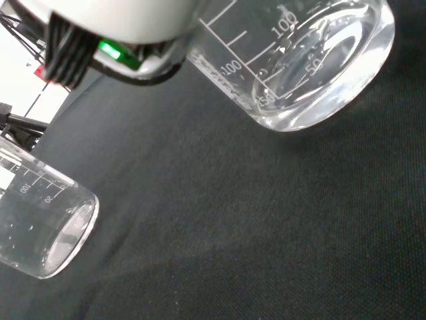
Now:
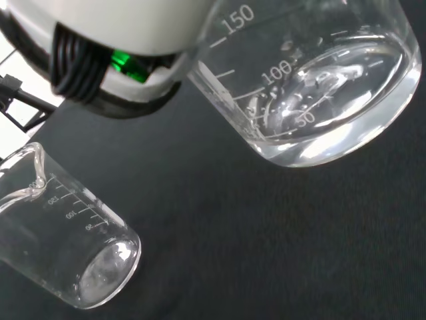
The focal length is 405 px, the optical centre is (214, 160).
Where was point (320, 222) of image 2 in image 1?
hidden
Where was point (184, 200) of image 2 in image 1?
[137, 150]
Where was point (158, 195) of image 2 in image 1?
[116, 155]
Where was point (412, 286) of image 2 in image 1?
[332, 132]
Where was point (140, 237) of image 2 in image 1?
[100, 198]
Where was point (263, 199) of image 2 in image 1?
[202, 118]
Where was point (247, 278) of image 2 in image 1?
[184, 192]
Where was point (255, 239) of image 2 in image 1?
[193, 155]
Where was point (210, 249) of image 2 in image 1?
[155, 181]
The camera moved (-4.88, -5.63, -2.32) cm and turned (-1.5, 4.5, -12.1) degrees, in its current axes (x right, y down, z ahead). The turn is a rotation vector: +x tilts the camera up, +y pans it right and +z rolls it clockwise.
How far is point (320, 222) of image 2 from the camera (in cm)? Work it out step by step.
Same point in image 1: hidden, so can't triangulate
Estimated depth ≈ 21.4 cm
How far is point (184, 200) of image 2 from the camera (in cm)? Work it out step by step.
Same point in image 1: (137, 150)
Lens distortion: small
Without the rotation = (137, 150) rotated by (1.5, -4.5, 12.1) degrees = (109, 120)
Parallax in y = 120 − 200 = -80 px
Pixels from centre = 120 − 160 = -40 px
Depth = (focal length × move down − pixels from centre × move ahead) ÷ parallax = (405 × (-5.63) − (-40) × (-2.32)) ÷ (-80) = (-2280.15 − 92.8) ÷ (-80) = -2372.95 ÷ (-80) = 29.7 cm
